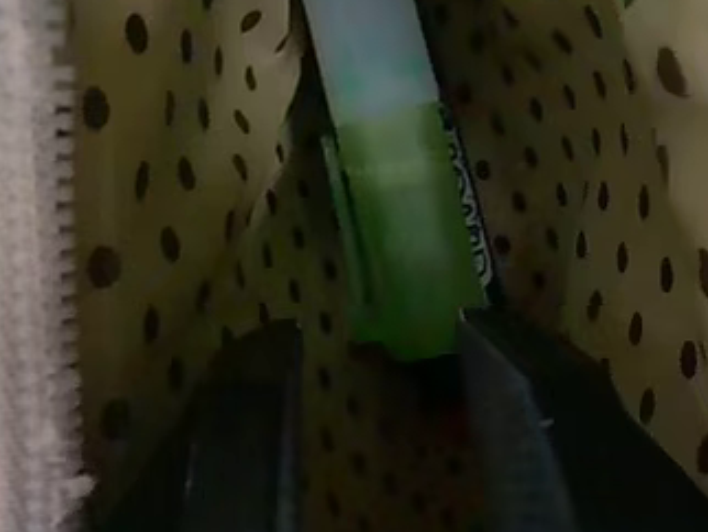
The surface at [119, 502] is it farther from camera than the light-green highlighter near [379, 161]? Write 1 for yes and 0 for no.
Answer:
0
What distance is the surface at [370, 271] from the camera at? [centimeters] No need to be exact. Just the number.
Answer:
13
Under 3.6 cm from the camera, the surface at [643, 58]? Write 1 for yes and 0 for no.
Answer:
0
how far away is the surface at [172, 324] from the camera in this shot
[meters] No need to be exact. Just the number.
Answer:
0.08
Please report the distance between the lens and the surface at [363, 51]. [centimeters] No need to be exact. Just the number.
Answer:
13
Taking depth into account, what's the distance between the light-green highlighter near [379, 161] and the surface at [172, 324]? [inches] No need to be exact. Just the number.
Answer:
2
